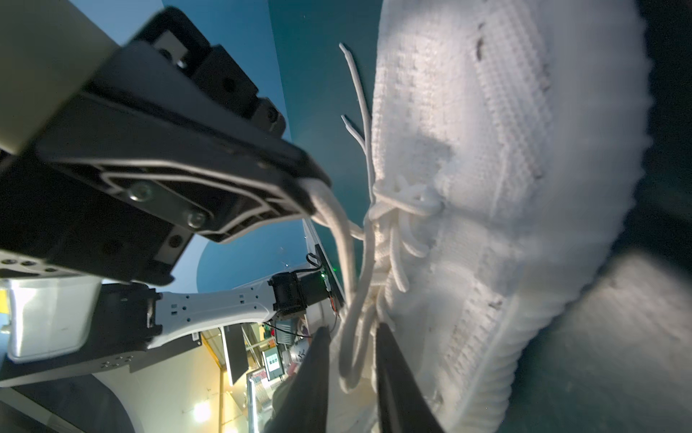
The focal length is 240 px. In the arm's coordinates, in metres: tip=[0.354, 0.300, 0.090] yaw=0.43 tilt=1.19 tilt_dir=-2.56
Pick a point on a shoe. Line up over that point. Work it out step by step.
Shoe: pixel (505, 169)
Going straight down, the gripper lands at: (350, 335)
Error right in the picture ≈ 0.006 m
Error up in the picture ≈ 0.062 m
Picture right, in the arm's axes = (cos(yaw), sin(yaw)) = (cos(0.43), sin(0.43)) = (0.909, 0.417)
Picture up, in the arm's axes = (-sin(yaw), cos(yaw)) = (-0.417, 0.909)
Move = error right * picture right + error up * picture up = 0.006 * (0.909, 0.417) + 0.062 * (-0.417, 0.909) = (-0.020, 0.059) m
New position = tip + move = (0.354, 0.300) + (-0.020, 0.059) = (0.334, 0.359) m
Length of the move = sqrt((-0.020)^2 + 0.059^2) = 0.062 m
Lined up to begin with (within 0.02 m)? 0.062 >= 0.02, so no
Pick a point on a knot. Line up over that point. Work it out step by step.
Knot: pixel (408, 202)
Going straight down, the gripper lands at: (350, 335)
Error right in the picture ≈ -0.017 m, ignoring height (the point only appears right of the landing spot because of the viewpoint)
Error up in the picture ≈ 0.039 m
Picture right, in the arm's axes = (cos(yaw), sin(yaw)) = (cos(0.43), sin(0.43)) = (0.909, 0.417)
Picture up, in the arm's axes = (-sin(yaw), cos(yaw)) = (-0.417, 0.909)
Move = error right * picture right + error up * picture up = -0.017 * (0.909, 0.417) + 0.039 * (-0.417, 0.909) = (-0.032, 0.028) m
New position = tip + move = (0.354, 0.300) + (-0.032, 0.028) = (0.322, 0.328) m
Length of the move = sqrt((-0.032)^2 + 0.028^2) = 0.043 m
Lined up to begin with (within 0.02 m)? 0.043 >= 0.02, so no
